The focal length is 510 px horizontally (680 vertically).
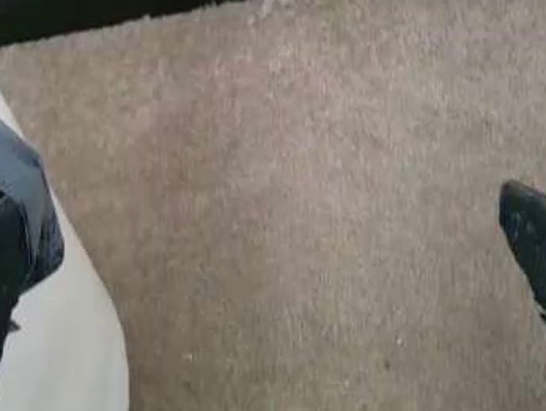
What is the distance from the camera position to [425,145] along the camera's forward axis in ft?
1.27

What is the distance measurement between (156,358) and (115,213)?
0.347 ft

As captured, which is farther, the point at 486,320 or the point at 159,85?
the point at 159,85

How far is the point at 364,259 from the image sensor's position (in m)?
0.36

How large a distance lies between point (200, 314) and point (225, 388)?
0.04 m

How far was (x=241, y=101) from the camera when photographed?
43.3 centimetres

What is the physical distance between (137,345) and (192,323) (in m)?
0.04

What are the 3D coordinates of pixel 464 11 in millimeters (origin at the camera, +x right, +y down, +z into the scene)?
(154, -118, 428)

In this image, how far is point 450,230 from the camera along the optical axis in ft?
1.17

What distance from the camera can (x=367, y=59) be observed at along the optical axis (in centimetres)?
42.8

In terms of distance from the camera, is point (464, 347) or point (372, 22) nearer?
point (464, 347)

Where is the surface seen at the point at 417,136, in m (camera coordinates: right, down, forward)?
(0.106, -0.039, 0.391)

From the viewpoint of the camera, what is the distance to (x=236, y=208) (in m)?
0.39

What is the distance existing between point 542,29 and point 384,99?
0.407ft

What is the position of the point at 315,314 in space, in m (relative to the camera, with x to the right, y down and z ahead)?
(0.027, 0.054, 0.349)

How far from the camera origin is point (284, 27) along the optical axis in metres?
0.46

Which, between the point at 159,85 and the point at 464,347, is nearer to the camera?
the point at 464,347

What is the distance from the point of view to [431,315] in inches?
13.26

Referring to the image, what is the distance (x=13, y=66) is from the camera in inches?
19.99

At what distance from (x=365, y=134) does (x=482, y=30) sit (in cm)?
11.4

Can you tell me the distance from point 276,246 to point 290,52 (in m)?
0.14
